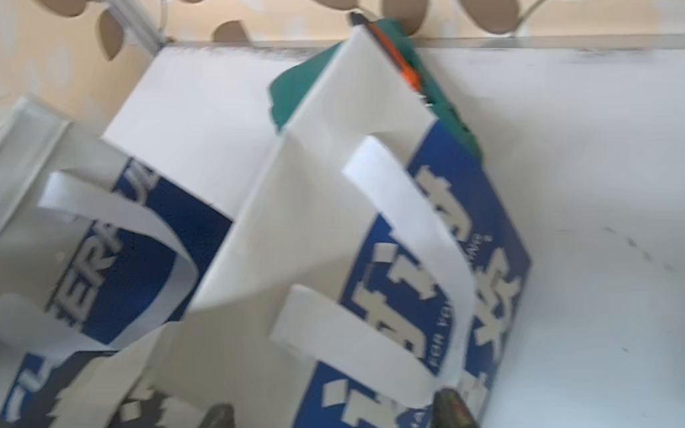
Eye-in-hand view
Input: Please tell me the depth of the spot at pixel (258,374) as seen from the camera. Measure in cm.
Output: 20.5 cm.
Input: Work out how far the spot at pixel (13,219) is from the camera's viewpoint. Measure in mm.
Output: 294 mm.
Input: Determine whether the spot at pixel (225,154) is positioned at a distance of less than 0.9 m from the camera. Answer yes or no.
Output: Yes.
